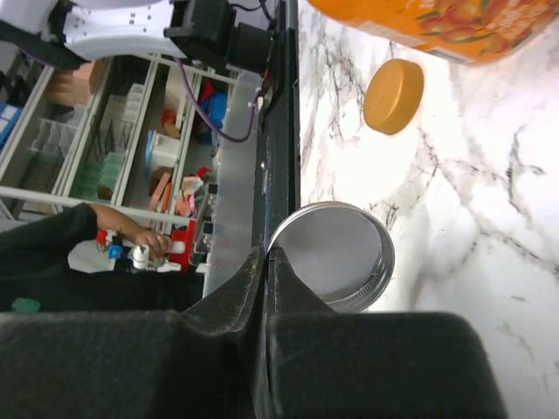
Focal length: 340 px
Q: Sweeping sideways from the photo's centre, which direction gets you to the edge without ever passing the jar, right or left?
1) right 2) left
A: 2) left
Q: Suppose a cable pulls the jar and the lid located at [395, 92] toward the lens at the same speed. Does the lid arrive first?
1) no 2) yes
A: 1) no
Q: A robot ignoring depth compares the image sizes of the lid and the jar. Would it overestimate or underestimate the true size of the lid relative to the jar?
1) overestimate 2) underestimate
A: 2) underestimate
